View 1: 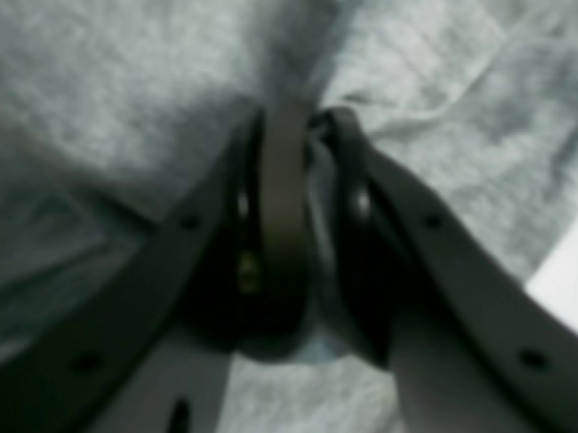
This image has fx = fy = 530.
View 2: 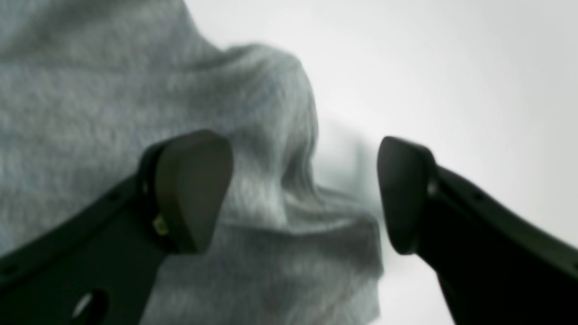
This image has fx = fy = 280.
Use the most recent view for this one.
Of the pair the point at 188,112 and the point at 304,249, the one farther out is the point at 304,249.
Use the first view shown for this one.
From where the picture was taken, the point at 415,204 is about nine centimetres away.
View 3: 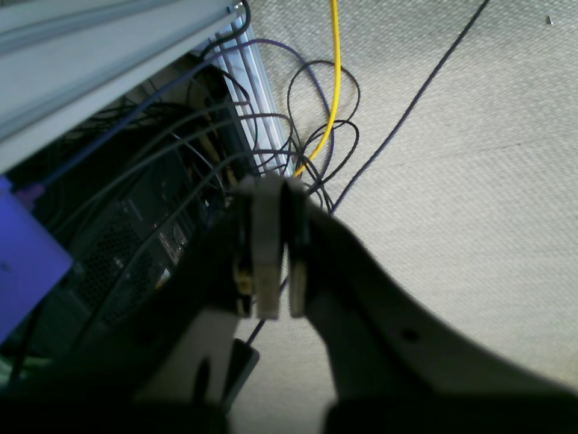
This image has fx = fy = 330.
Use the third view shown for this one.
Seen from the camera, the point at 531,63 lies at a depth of forty-eight centimetres.
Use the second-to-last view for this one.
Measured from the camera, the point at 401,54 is sixteen centimetres away.
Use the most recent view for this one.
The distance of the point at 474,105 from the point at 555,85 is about eleven centimetres.
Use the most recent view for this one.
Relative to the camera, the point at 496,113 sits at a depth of fifty-two centimetres.
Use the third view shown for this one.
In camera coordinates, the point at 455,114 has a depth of fifty-three centimetres.
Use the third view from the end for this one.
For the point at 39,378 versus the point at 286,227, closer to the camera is the point at 39,378.
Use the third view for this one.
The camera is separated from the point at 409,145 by fifty-six centimetres.
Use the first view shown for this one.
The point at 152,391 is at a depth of seven centimetres.
